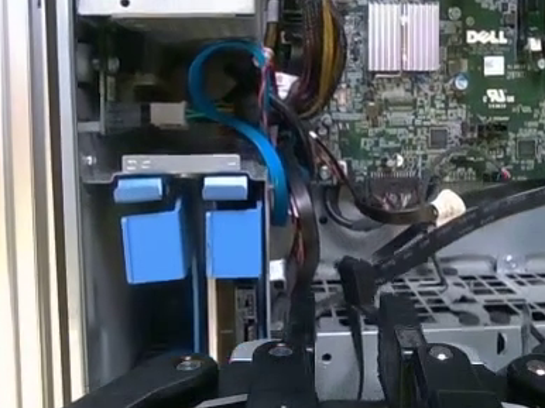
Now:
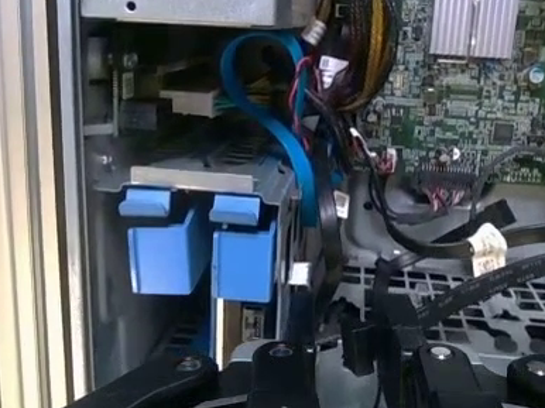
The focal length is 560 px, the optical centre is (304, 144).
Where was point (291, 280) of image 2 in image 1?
[269, 275]
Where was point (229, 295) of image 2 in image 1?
[221, 274]
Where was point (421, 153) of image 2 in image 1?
[368, 162]
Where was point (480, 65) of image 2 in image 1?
[412, 79]
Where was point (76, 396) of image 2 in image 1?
[73, 397]
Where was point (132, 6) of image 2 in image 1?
[125, 3]
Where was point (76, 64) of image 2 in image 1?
[72, 59]
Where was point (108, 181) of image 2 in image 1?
[97, 177]
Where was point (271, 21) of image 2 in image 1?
[252, 10]
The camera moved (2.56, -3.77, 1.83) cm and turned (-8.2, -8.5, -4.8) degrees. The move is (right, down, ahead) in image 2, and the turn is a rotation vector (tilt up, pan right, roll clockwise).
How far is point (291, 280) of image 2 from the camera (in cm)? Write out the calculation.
Same point in image 1: (269, 275)
Lens distortion: small
Without the rotation = (269, 275) rotated by (8.2, 8.5, 4.8) degrees = (345, 193)
Disparity in y = 193 - 280 = -87 px
Pixels from centre = 193 - 144 = 49 px
Depth = (focal length × move down - pixels from centre × move ahead) / disparity = (560 × (-3.77) - 49 × 1.83) / (-87) = (-2111.2 - 89.67) / (-87) = -2200.87 / (-87) = 25.3 cm
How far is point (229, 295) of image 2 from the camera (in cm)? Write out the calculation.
Same point in image 1: (221, 274)
Lens distortion: small
Without the rotation = (221, 274) rotated by (8.2, 8.5, 4.8) degrees = (299, 187)
Disparity in y = 187 - 295 = -108 px
Pixels from centre = 187 - 144 = 43 px
Depth = (focal length × move down - pixels from centre × move ahead) / disparity = (560 × (-3.77) - 43 × 1.83) / (-108) = (-2111.2 - 78.69) / (-108) = -2189.89 / (-108) = 20.3 cm
